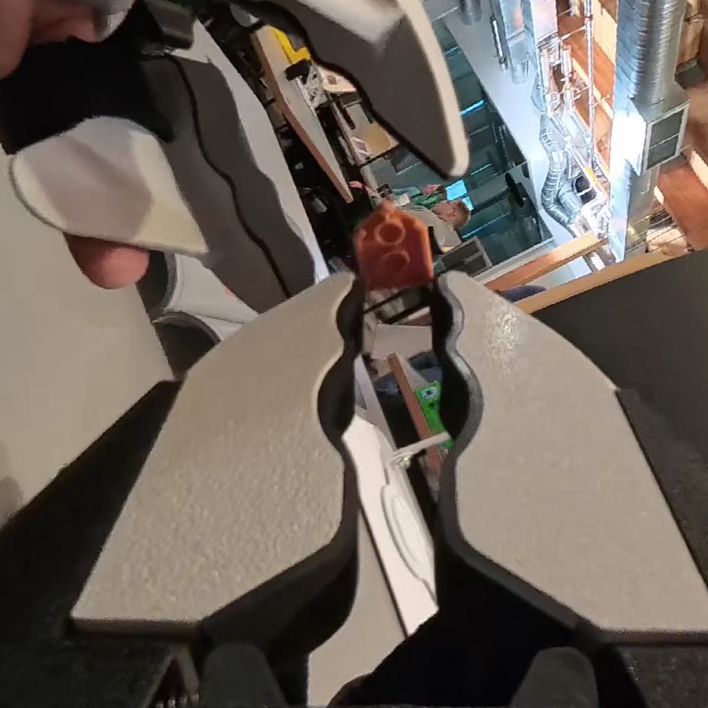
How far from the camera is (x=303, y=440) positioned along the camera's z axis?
0.285 ft

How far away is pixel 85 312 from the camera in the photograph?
0.282 metres

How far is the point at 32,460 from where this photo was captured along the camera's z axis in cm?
21.8

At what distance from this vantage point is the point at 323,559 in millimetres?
72

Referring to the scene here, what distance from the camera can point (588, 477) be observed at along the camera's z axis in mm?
80

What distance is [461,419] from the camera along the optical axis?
0.334ft

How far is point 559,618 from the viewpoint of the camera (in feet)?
0.214

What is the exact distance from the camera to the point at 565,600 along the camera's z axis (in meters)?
0.066
